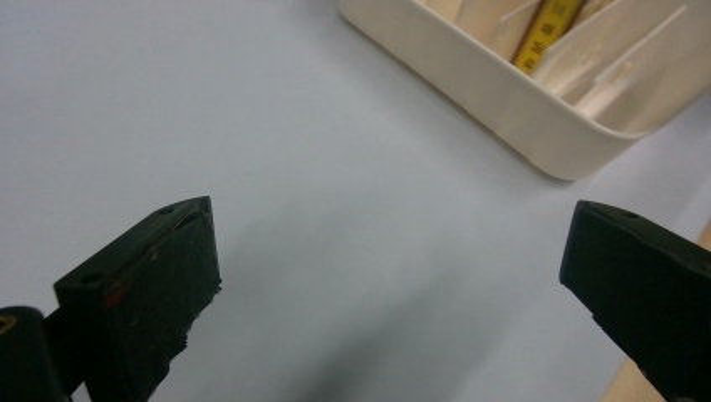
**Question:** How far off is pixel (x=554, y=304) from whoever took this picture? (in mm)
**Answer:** 178 mm

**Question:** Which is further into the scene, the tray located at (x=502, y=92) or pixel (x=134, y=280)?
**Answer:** The tray located at (x=502, y=92)

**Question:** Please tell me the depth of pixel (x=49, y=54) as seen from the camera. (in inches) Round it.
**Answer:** 9 in

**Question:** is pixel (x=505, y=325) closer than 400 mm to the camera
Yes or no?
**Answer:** Yes

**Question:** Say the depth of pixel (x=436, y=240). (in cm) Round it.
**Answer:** 19 cm

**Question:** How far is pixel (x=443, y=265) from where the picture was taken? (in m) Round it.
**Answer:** 0.18 m

